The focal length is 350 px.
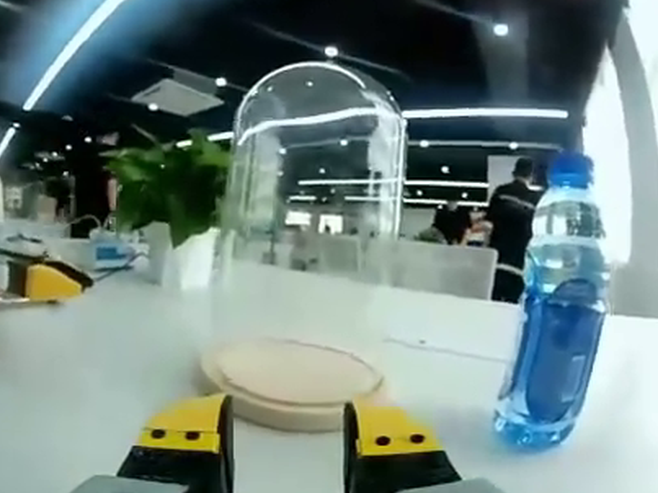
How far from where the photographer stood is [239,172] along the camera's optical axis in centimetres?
25.1

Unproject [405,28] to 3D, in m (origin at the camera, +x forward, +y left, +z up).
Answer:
(2.585, -0.741, 1.913)

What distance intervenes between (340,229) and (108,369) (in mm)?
228

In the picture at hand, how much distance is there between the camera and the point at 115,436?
0.498ft

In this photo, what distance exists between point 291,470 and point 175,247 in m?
0.516

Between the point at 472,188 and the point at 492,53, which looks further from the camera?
the point at 472,188

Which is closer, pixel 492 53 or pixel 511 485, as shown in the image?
pixel 511 485

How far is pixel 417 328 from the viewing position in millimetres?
560

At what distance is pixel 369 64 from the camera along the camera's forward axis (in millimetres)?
3169

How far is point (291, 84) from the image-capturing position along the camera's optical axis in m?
0.242

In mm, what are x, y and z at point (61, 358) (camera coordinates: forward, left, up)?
(224, 230, -103)

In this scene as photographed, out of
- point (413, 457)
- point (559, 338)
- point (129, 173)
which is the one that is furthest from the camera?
point (129, 173)

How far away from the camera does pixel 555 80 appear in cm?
281.5

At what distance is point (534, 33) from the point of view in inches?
88.75

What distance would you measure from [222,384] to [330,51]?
3.407 meters

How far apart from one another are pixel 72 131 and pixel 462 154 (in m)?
6.071

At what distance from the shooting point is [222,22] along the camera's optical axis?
2.556m
